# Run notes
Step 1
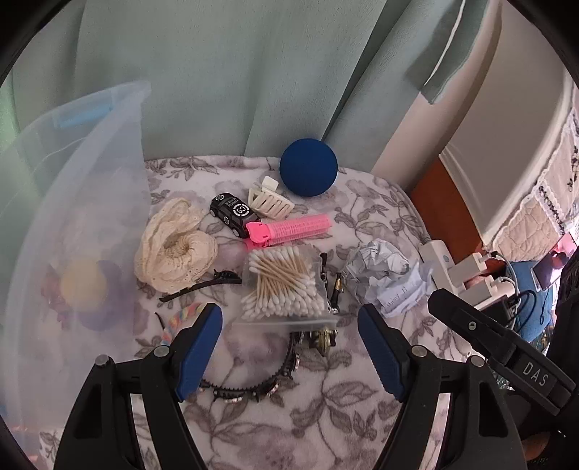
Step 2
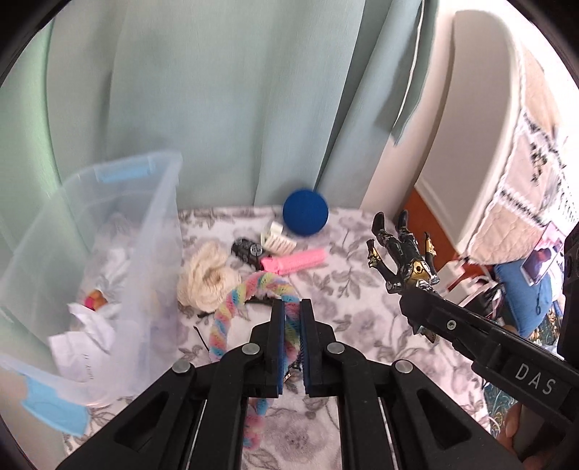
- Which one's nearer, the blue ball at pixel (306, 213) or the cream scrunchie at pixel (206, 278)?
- It looks like the cream scrunchie is nearer.
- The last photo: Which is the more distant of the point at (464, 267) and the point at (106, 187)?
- My answer is the point at (464, 267).
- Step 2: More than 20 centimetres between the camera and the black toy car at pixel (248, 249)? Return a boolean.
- True
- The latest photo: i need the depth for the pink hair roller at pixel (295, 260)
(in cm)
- The pink hair roller at pixel (295, 260) sits about 33.3 centimetres away.
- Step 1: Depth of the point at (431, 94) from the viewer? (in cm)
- 18.4 centimetres from the camera.
